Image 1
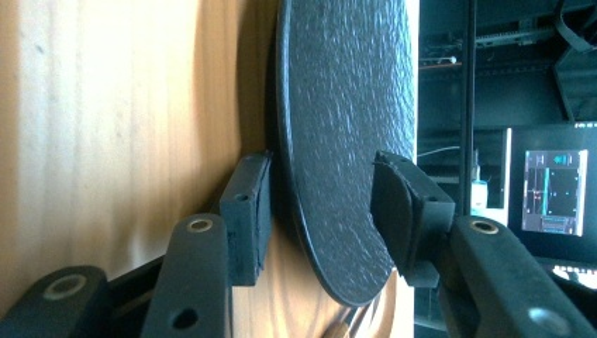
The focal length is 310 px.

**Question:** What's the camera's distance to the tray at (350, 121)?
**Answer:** 0.171 m

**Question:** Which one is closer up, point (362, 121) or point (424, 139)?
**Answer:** Point (362, 121)

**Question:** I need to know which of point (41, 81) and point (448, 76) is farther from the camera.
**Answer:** Point (448, 76)

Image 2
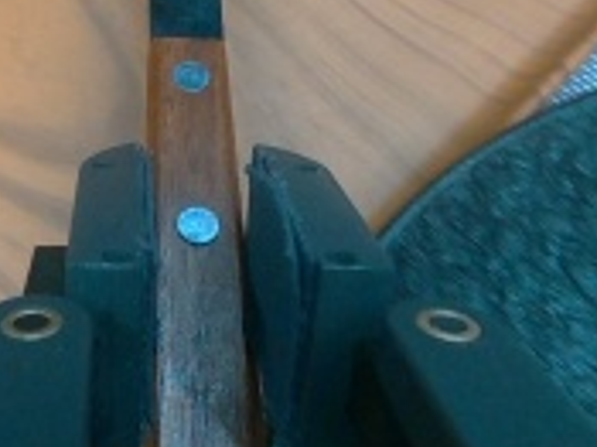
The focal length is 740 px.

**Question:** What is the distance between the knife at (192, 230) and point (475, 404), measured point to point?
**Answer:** 0.044 m

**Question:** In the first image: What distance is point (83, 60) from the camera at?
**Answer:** 0.063 m

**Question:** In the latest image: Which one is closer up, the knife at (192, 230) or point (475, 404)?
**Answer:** Point (475, 404)

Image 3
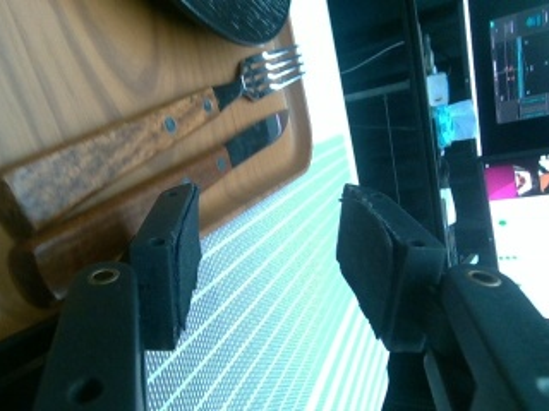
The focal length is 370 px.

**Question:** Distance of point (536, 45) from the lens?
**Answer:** 1.385 m

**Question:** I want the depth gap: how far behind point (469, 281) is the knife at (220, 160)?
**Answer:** 0.086 m

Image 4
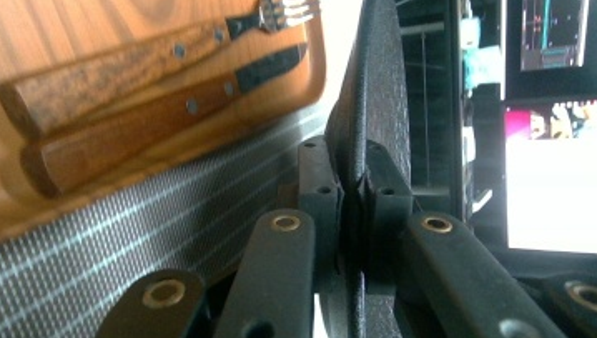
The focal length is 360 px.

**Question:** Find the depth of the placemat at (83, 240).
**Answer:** 0.124 m

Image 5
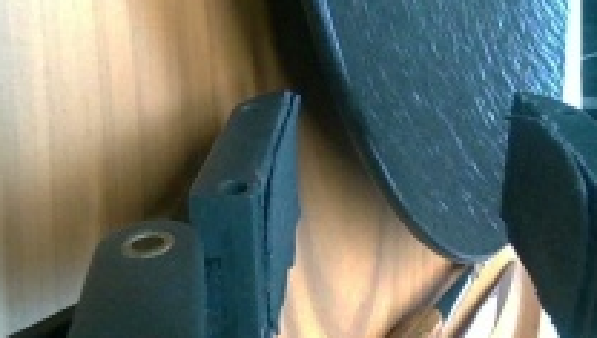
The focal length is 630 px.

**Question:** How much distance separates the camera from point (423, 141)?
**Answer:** 0.142 m

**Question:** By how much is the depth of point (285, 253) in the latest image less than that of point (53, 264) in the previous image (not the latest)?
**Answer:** 0.028 m

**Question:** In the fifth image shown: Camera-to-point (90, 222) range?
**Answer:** 0.089 m

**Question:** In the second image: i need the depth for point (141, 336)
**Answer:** 0.078 m

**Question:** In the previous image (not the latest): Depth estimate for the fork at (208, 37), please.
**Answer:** 0.158 m

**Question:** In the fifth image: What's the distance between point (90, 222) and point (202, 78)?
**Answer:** 0.030 m

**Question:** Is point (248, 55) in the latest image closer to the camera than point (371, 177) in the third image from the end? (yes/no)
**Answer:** Yes

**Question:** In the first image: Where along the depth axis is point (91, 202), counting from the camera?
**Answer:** 0.065 m

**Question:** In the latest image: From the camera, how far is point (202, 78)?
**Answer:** 0.105 m

